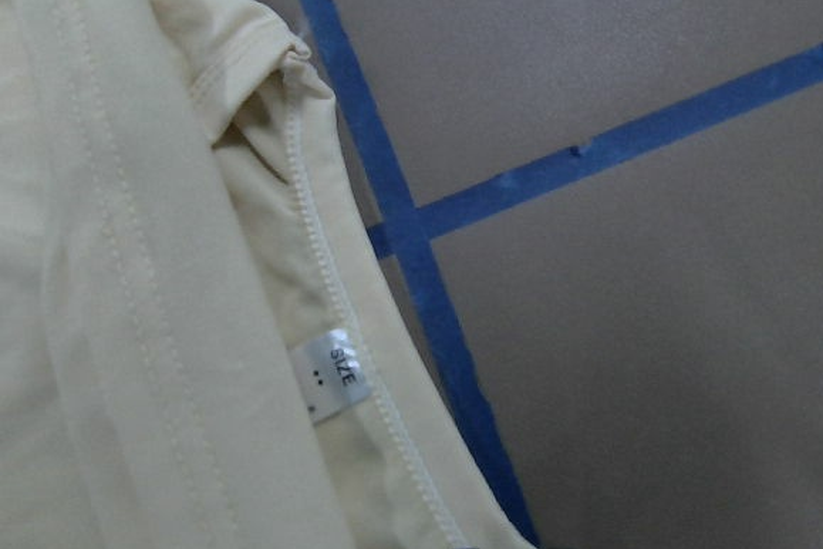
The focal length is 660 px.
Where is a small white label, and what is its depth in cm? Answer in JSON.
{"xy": [330, 374], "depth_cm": 17.6}
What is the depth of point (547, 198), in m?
0.18
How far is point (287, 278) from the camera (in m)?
0.18
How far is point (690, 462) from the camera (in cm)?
16.4
